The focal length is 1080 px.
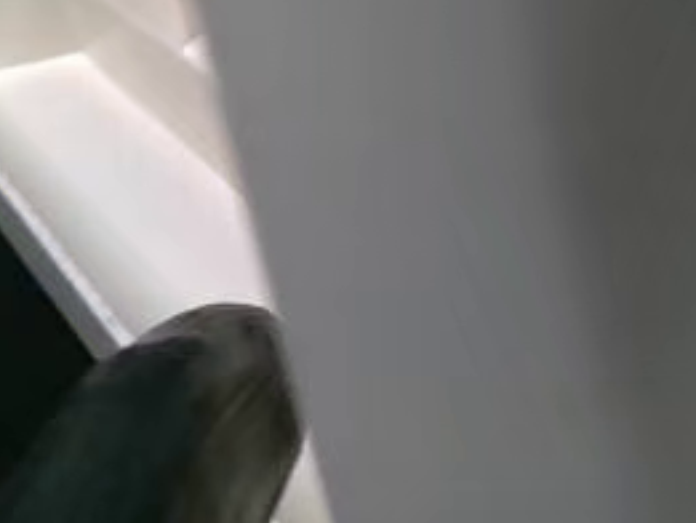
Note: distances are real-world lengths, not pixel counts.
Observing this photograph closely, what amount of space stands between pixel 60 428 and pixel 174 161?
0.682ft

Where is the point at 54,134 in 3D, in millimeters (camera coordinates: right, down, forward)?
(-78, -34, 296)

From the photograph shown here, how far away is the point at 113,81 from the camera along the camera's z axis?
0.314 m

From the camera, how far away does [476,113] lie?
5.4 cm

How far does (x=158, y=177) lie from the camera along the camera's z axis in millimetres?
271

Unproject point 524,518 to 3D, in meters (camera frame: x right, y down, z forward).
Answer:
(0.010, 0.014, 0.059)

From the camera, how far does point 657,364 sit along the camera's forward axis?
0.058 meters

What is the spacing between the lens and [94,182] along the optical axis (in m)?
0.274

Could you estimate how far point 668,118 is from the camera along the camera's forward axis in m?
0.052

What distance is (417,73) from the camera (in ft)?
0.178

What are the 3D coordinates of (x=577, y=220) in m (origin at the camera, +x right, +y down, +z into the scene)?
(0.012, -0.002, 0.055)

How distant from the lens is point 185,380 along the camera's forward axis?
0.077m

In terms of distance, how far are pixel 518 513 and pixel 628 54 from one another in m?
0.025

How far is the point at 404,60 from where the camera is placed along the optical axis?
0.054m
